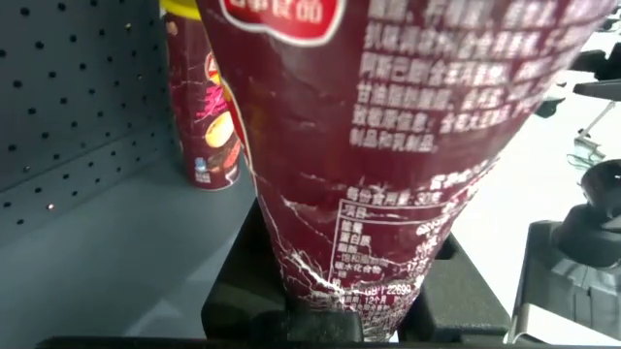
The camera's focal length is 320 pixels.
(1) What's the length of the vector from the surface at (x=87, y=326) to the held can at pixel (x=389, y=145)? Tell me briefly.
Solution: Close to 310 mm.
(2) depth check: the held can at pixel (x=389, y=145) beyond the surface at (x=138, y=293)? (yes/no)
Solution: no
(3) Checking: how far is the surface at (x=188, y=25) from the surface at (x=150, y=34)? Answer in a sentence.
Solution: They're about 90 mm apart.
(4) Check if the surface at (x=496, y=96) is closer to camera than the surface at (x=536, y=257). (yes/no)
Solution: yes
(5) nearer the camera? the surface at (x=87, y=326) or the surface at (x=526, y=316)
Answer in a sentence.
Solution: I'd say the surface at (x=87, y=326).
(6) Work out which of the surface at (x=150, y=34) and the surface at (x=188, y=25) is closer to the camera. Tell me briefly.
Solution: Should be the surface at (x=188, y=25).
